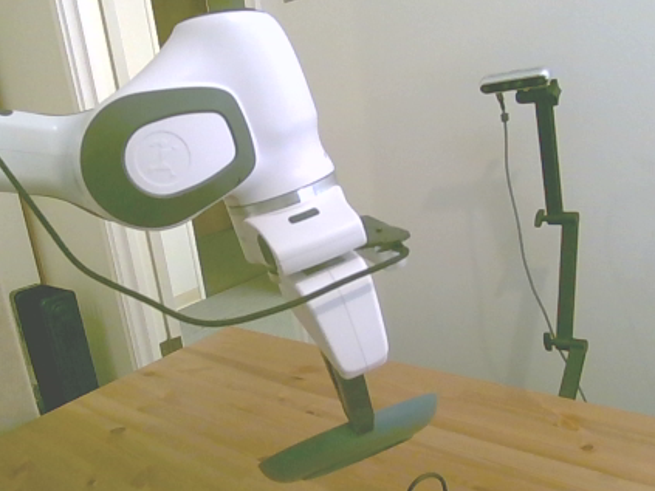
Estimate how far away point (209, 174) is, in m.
0.38
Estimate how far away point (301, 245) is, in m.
0.39
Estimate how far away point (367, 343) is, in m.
0.40
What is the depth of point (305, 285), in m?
0.40
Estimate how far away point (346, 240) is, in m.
0.40
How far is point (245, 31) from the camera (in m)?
0.41
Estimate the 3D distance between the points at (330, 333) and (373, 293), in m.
0.04
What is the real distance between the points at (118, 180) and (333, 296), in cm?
15.3
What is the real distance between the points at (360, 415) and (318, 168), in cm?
21.6
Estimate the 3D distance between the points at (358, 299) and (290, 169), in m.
0.10
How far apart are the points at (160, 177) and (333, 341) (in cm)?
15.2
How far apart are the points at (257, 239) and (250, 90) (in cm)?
10.3
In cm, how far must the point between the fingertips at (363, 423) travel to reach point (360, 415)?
1.7
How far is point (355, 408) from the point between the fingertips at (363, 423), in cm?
2.6
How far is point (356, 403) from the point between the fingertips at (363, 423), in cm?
3.0
